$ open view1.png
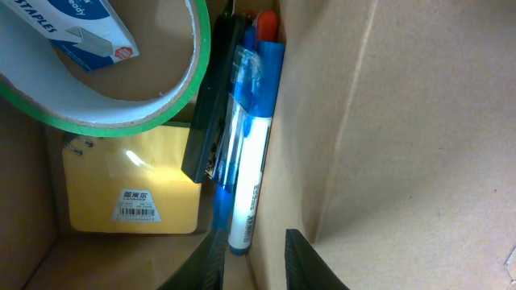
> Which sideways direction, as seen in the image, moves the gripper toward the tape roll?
left
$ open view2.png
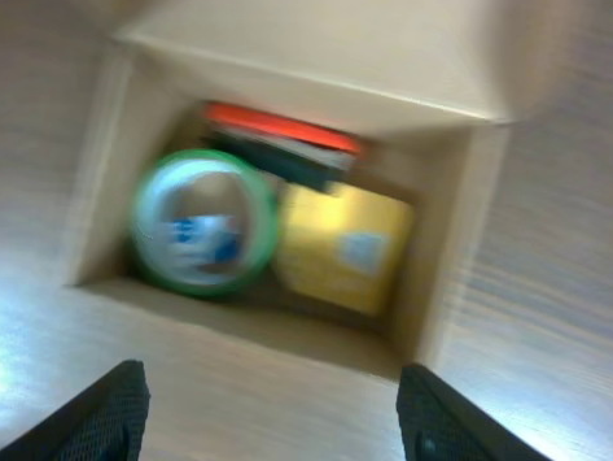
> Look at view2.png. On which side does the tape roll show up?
left
